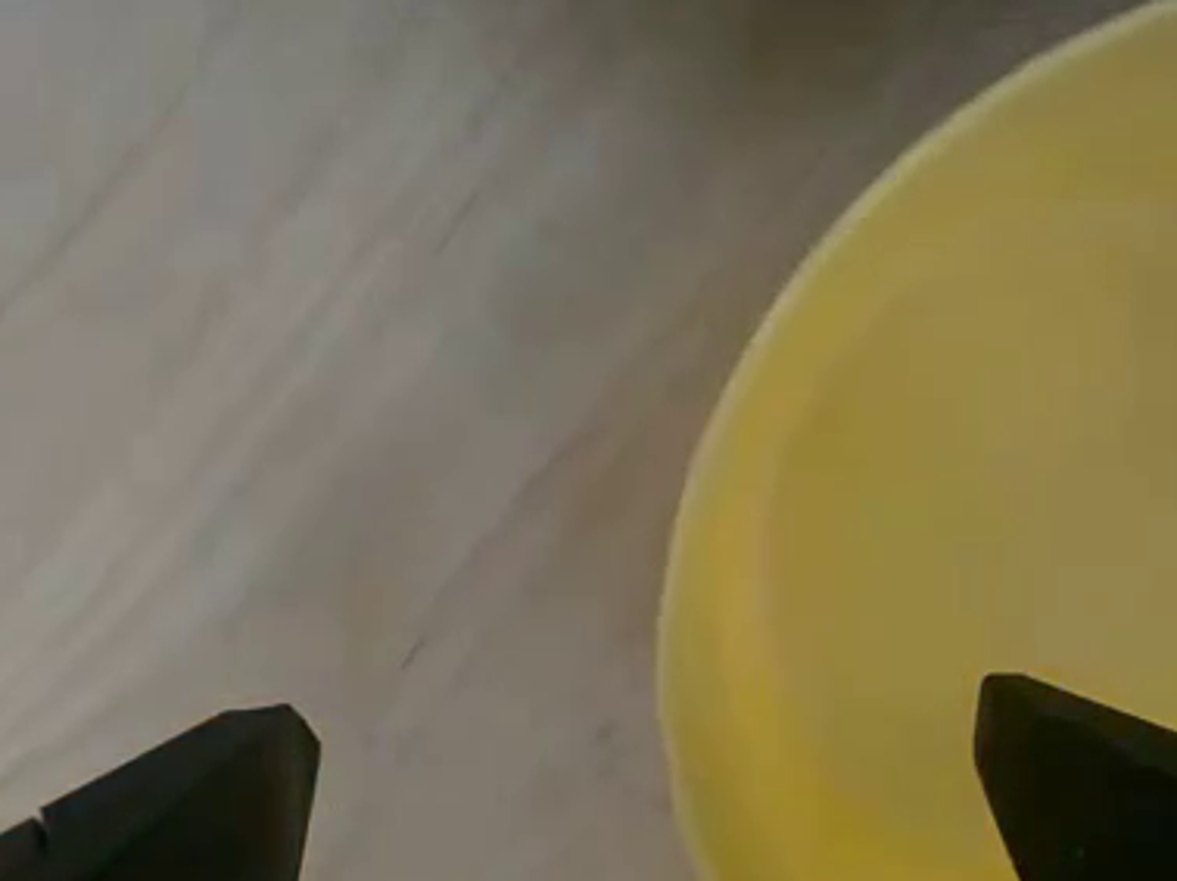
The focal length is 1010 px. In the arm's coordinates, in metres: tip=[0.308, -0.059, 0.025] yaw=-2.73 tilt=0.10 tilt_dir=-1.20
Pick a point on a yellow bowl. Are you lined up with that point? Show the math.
Yellow bowl: pixel (1113, 456)
Going straight down, the gripper lands at: (614, 608)
Gap right in the image ≈ 0.067 m
Gap up in the image ≈ 0.023 m
Image right, in the arm's axes = (cos(yaw), sin(yaw)) = (cos(-2.73), sin(-2.73)) = (-0.916, -0.400)
Image up, in the arm's axes = (-sin(yaw), cos(yaw)) = (0.400, -0.916)
Move = gap right × image right + gap up × image up = 0.067 × (-0.916, -0.400) + 0.023 × (0.400, -0.916) = (-0.052, -0.048) m
New position = tip + move = (0.308, -0.059) + (-0.052, -0.048) = (0.256, -0.107) m
Distance to move = √((-0.052)² + (-0.048)²) = 0.071 m
Lined up (within 0.02 m)? 0.071 ≥ 0.02, so no
